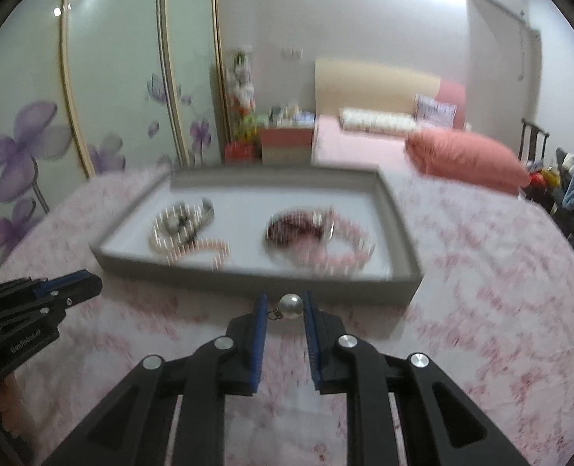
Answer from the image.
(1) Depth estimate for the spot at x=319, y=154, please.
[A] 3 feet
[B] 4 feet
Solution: B
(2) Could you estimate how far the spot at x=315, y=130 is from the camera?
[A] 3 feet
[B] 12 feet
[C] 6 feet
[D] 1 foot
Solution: C
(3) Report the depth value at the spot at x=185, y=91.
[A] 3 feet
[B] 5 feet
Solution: B
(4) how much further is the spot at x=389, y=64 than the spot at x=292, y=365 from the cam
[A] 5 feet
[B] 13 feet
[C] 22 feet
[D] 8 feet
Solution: A
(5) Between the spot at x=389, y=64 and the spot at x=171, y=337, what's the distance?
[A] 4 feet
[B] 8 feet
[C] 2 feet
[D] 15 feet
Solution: B
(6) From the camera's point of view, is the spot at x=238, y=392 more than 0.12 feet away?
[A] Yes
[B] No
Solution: A
